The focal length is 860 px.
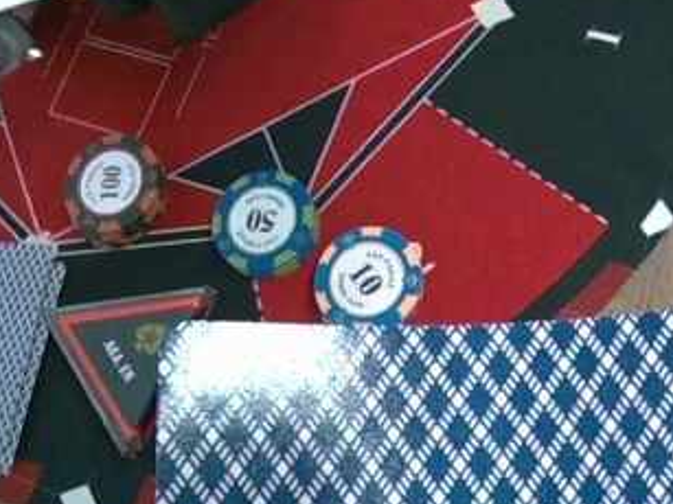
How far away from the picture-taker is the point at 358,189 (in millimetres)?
338

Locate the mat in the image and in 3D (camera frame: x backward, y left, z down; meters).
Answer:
(428,115), at (-0.339, -0.036, -0.052)

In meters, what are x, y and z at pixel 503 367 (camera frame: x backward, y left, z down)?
(-0.079, -0.016, 0.011)

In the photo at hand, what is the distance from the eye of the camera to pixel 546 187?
12.39 inches

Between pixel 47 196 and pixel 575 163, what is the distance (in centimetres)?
21.7

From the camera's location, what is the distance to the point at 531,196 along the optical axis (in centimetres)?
31.5

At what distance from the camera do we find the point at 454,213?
1.058 ft

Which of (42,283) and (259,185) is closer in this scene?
(259,185)

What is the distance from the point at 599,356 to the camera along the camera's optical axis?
7.6 cm

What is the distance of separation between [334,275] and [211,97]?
0.330ft

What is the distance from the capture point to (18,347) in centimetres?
36.1

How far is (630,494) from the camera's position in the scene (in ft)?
0.230

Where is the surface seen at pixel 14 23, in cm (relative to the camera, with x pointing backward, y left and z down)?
(-27.2, 9.0, -6.4)

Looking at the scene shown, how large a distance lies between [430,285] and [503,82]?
3.33 inches

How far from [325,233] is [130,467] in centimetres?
11.5

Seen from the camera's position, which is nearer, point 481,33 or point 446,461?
point 446,461

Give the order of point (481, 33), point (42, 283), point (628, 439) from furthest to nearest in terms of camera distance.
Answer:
1. point (42, 283)
2. point (481, 33)
3. point (628, 439)

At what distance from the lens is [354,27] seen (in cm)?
36.2
